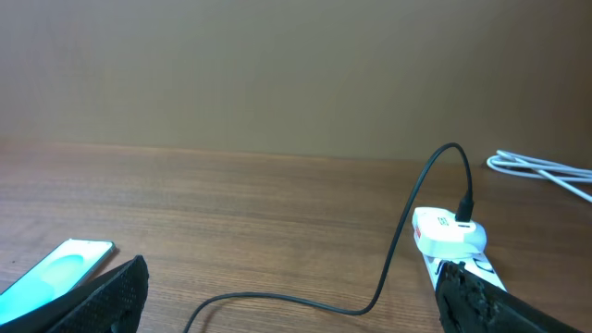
Forward distance along the gripper's axis, fingertips to the phone at (x=68, y=265), in m? -> About 0.187 m
Which way to the phone at (x=68, y=265) from the tool tip, left or right? -> Left
